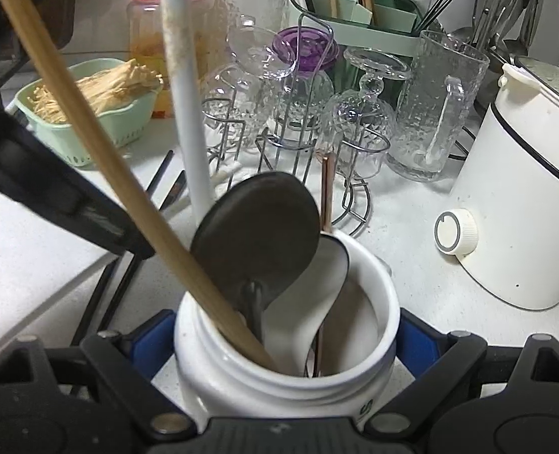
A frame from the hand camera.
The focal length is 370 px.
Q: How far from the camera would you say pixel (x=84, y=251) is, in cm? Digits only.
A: 26.2
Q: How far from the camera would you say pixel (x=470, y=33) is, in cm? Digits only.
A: 41.7
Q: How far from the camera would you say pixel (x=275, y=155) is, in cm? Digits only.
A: 37.6
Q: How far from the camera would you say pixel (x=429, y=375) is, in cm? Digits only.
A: 6.8
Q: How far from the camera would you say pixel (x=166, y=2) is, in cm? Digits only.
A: 7.1
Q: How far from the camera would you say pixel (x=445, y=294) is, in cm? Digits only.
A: 28.7
